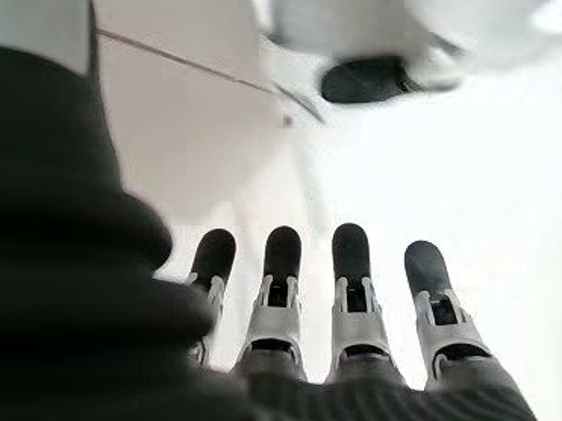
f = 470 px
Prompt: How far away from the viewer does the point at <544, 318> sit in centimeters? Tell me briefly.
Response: The point at <544, 318> sits 63.1 centimeters from the camera.

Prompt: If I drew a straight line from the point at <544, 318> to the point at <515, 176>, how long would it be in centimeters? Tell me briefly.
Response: The straight-line distance between the point at <544, 318> and the point at <515, 176> is 18.6 centimeters.

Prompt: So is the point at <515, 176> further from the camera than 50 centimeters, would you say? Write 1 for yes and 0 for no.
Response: 1

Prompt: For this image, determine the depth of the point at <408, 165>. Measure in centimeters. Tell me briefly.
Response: From the viewpoint of this photo, the point at <408, 165> is 60.4 centimeters away.

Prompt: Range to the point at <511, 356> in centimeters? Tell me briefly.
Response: The z-distance from the camera to the point at <511, 356> is 64.0 centimeters.

